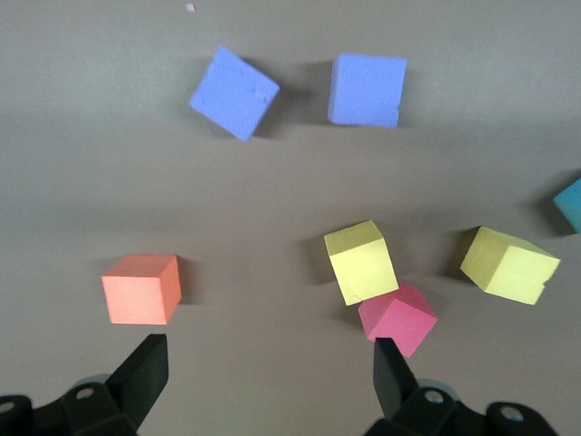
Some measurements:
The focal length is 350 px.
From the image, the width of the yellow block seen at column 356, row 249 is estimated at 5.9 cm.
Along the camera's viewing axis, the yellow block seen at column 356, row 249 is 36.5 cm out.
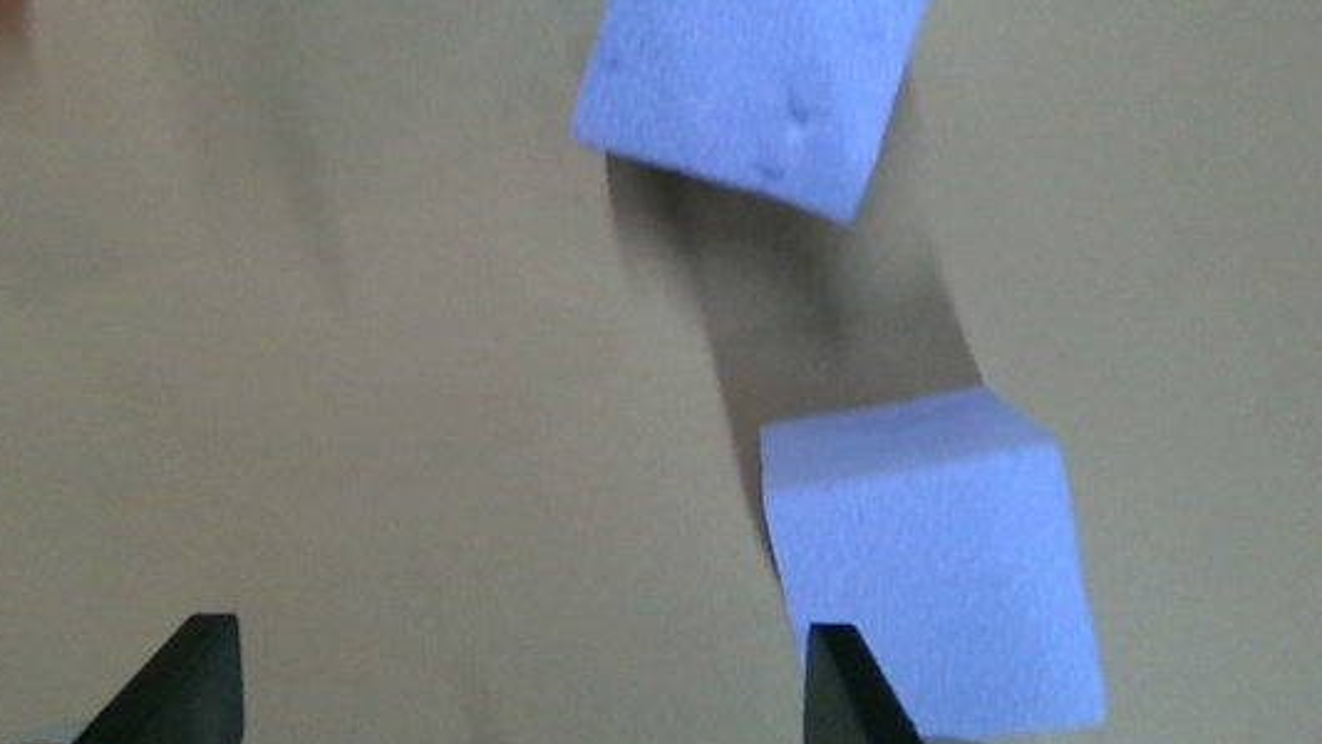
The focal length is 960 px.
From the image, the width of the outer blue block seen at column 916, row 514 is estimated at 5.7 cm.
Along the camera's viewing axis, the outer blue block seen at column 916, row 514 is 19.2 cm out.
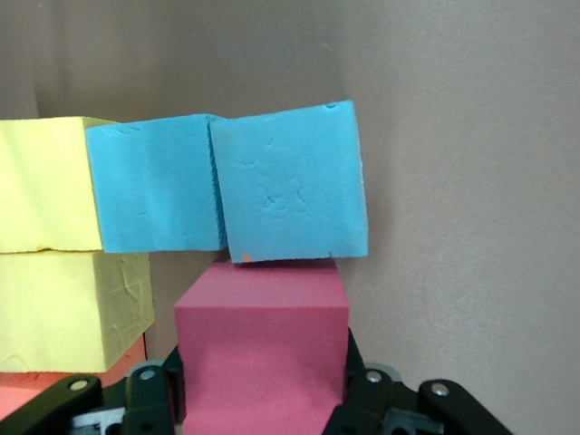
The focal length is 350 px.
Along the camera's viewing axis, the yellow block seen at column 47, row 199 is 16.3 cm out.
